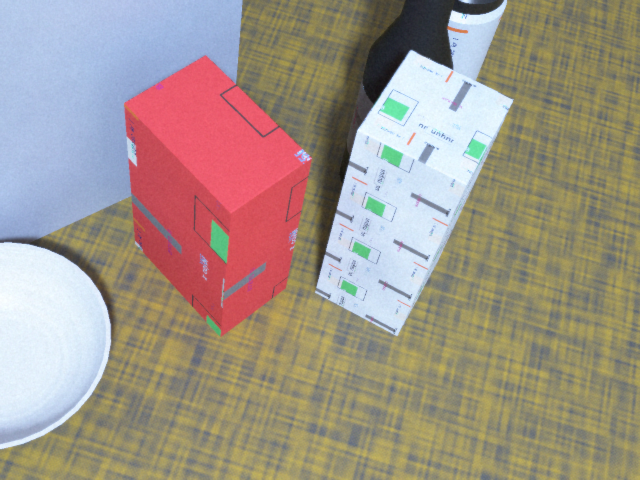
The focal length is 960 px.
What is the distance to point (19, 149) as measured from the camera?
62.1cm

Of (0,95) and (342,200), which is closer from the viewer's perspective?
(0,95)

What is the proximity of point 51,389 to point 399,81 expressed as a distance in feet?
1.024

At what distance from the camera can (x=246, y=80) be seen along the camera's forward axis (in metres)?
0.816

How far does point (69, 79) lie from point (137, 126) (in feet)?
0.181

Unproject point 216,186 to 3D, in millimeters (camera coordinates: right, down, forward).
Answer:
(-60, -31, 556)

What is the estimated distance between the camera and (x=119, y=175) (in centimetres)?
71.2

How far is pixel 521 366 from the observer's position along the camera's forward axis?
0.712 metres

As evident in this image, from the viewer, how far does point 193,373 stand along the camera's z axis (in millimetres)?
677

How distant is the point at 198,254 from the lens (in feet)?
2.063

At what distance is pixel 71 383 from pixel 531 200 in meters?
0.390

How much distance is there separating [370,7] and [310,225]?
242 mm

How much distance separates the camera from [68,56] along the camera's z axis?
0.579 metres

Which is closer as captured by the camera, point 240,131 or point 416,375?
point 240,131

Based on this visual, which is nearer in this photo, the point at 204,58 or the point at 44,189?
the point at 204,58

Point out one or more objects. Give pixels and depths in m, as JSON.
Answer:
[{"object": "box", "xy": [214, 192], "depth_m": 0.553}]

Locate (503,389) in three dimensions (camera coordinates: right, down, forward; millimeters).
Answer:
(133, 109, 700)

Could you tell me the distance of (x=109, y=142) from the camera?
67.2 cm
